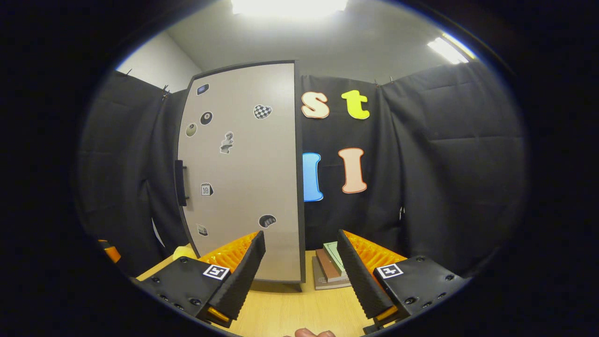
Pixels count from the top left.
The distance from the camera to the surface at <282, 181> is 35.2 centimeters.
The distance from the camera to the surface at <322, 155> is 99.1 centimeters.
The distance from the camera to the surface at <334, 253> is 63.3 centimeters.
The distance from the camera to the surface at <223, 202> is 35.4 centimeters.
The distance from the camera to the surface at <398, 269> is 5.5 centimeters.
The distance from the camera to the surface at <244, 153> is 34.7 centimeters.
